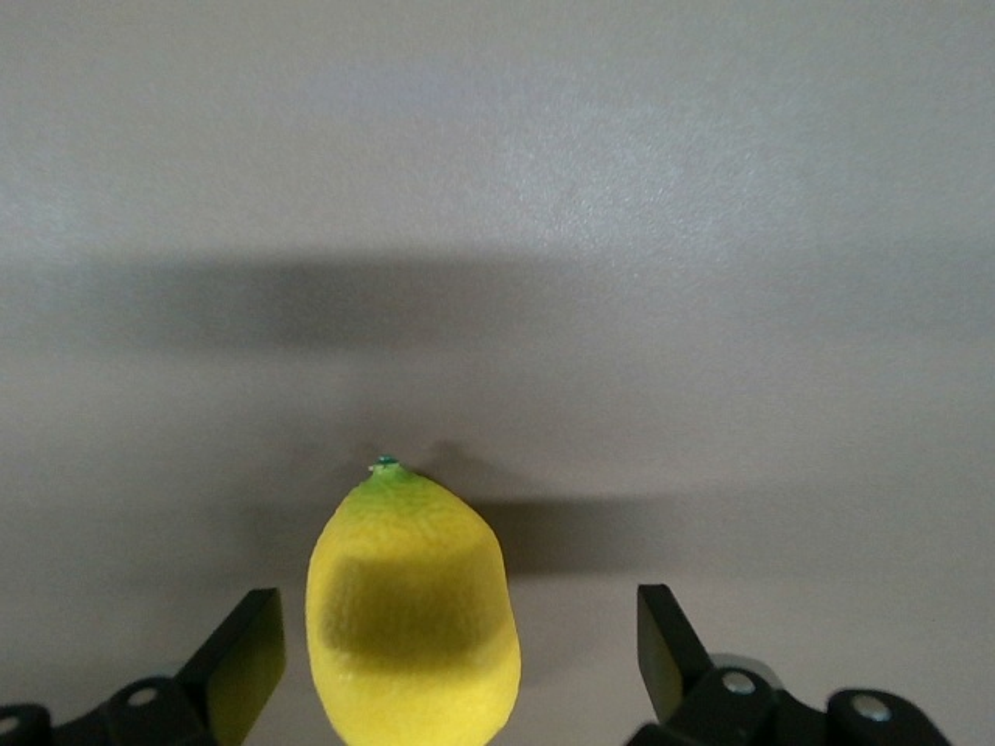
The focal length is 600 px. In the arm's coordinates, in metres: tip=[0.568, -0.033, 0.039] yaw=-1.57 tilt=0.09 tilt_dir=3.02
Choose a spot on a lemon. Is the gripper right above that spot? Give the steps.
Lemon: pixel (412, 614)
Spot straight below the gripper: (461, 594)
Offset right in the picture ≈ -0.012 m
Offset up in the picture ≈ -0.001 m
Picture right, in the arm's axes = (cos(yaw), sin(yaw)) = (cos(-1.57), sin(-1.57)) = (0.001, -1.000)
Picture up, in the arm's axes = (-sin(yaw), cos(yaw)) = (1.000, 0.001)
Move = offset right × picture right + offset up × picture up = -0.012 × (0.001, -1.000) + (-0.001) × (1.000, 0.001) = (-0.001, 0.012) m
Target = tip + move = (0.568, -0.033) + (-0.001, 0.012) = (0.567, -0.021) m
Distance to move = √((-0.001)² + 0.012²) = 0.012 m
Lined up (within 0.02 m)? 0.012 < 0.02, so yes
